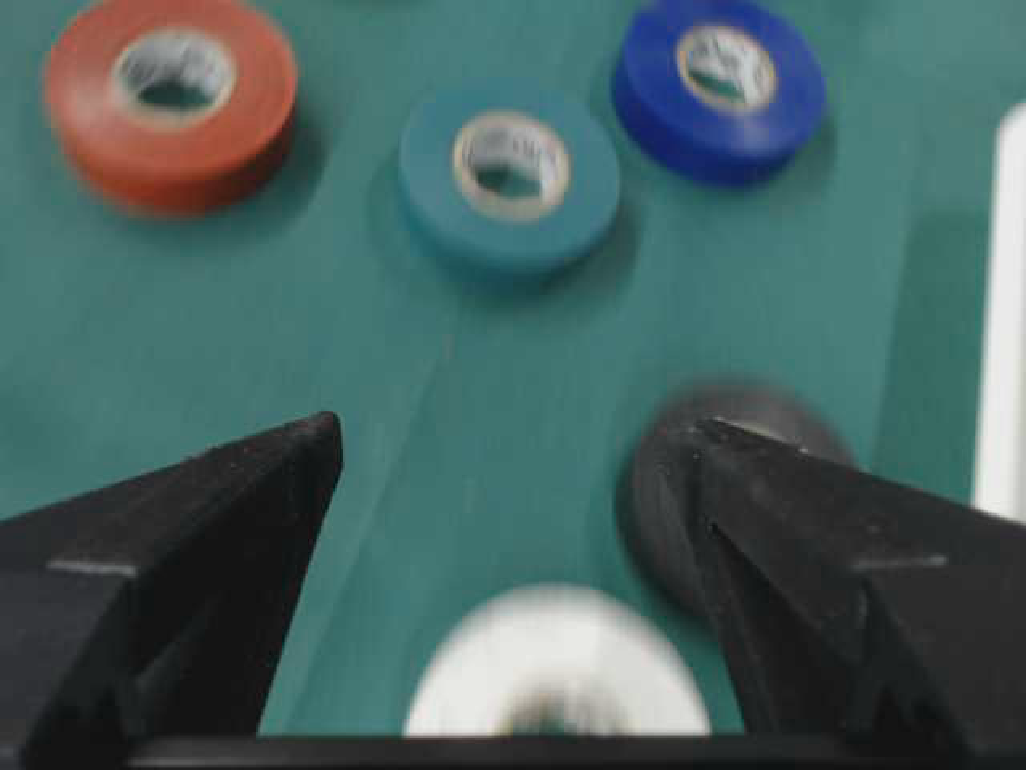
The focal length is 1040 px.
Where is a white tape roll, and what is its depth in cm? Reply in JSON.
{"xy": [550, 658], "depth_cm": 25.8}
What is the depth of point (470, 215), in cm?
31.8
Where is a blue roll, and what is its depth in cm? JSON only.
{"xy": [717, 84], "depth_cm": 38.9}
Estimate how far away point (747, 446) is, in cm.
12.7
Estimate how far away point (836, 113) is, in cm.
39.5
